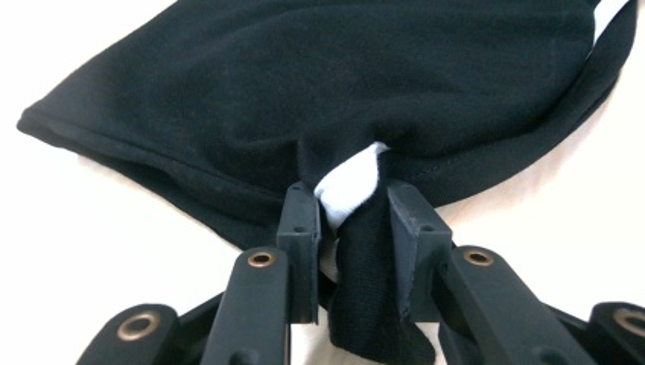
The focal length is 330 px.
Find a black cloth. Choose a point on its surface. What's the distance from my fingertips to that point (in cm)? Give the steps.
Where the fingertips would meet: at (350, 204), depth ≈ 11.4 cm
Black cloth: at (250, 88), depth ≈ 15.5 cm
Forward = object depth − fingertip depth = 15.5 − 11.4 = 4.1 cm
Right of the fingertips ≈ -4.4 cm
Down from the fingertips ≈ -5.1 cm
Total distance = √(forward² + right² + down²) = √(4.1² + (-4.4)² + (-5.1)²) = 7.9 cm
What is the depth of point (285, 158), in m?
0.129
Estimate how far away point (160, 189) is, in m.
0.126
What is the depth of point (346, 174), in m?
0.108
